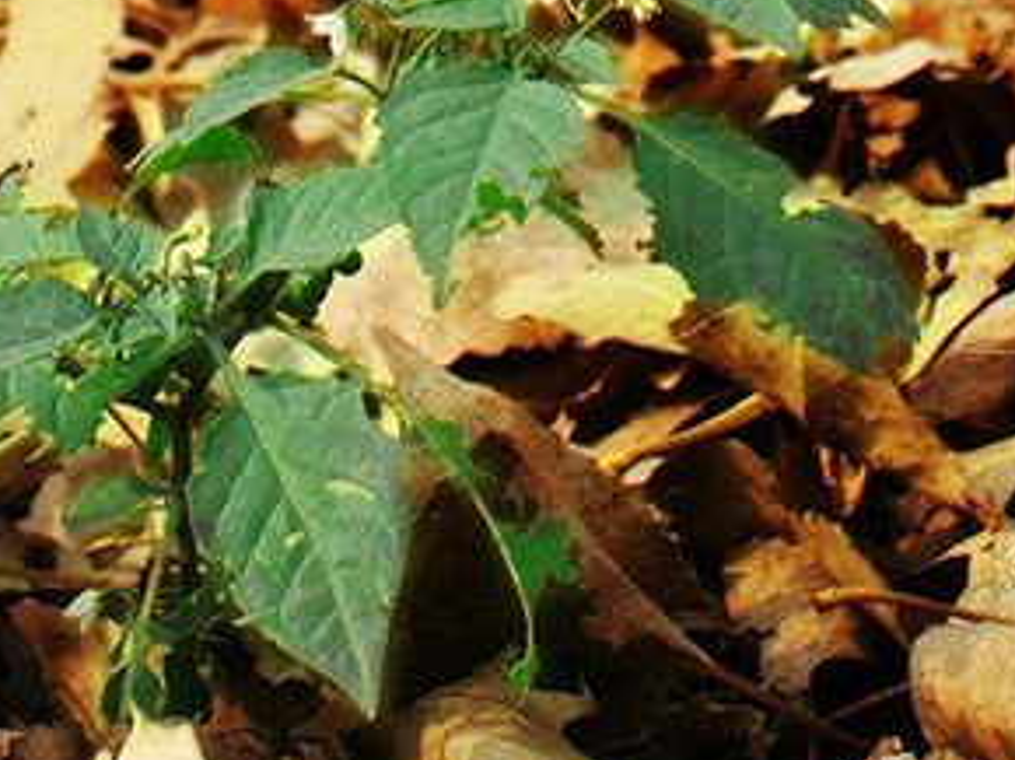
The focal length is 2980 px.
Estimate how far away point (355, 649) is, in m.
0.454
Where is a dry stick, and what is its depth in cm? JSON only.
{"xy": [897, 604], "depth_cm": 55.2}
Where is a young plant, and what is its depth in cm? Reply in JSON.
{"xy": [194, 285], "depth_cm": 50.9}
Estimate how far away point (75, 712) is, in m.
0.558
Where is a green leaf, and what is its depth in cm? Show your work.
Position in the image: (306, 523)
Edges: (267, 380), (369, 716)
Apparent span = √((369 - 267)² + (716 - 380)²) = 351 px
Physical span ≈ 5.5 cm
Depth = focal length × physical span / apparent span = 2980 × 5.5 / 351 = 46.7 cm
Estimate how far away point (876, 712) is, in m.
0.548
